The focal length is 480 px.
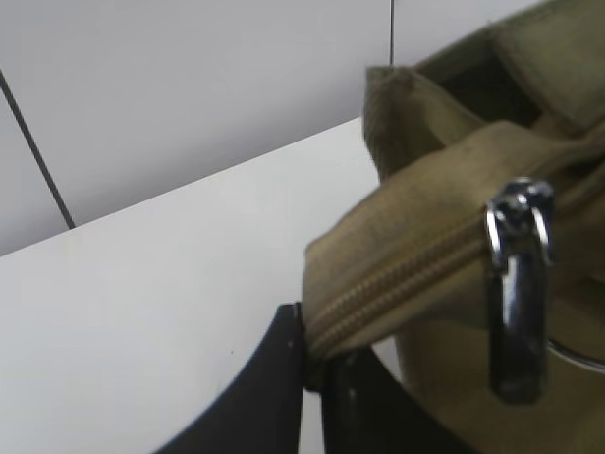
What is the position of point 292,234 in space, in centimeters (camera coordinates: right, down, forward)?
(-0.8, 0.6, 37.2)

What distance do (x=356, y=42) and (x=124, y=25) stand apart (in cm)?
23.6

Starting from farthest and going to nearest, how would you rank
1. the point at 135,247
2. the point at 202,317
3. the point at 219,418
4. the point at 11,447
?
the point at 135,247, the point at 202,317, the point at 11,447, the point at 219,418

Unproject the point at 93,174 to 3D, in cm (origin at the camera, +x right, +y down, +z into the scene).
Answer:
(-18.4, -4.7, 42.9)

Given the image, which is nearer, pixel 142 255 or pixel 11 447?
pixel 11 447

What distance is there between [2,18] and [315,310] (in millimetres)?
358

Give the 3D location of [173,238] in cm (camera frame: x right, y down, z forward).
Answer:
(-10.3, 0.9, 38.7)

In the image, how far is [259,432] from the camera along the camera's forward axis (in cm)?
6.9

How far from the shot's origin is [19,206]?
0.41 m

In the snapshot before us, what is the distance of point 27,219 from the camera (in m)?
0.42

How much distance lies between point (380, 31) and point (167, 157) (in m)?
0.26

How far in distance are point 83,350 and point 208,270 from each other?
0.308ft

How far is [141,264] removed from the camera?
367 millimetres

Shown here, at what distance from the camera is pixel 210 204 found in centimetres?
41.6

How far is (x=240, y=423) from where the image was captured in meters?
0.07

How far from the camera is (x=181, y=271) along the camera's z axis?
356 millimetres

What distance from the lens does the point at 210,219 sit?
1.313ft

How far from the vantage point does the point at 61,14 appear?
355 millimetres

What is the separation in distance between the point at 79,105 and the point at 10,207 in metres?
0.10

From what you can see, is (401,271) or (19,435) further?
(19,435)

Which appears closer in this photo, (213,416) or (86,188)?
(213,416)

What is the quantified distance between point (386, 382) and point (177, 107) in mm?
400

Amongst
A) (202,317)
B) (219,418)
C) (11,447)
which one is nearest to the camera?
(219,418)
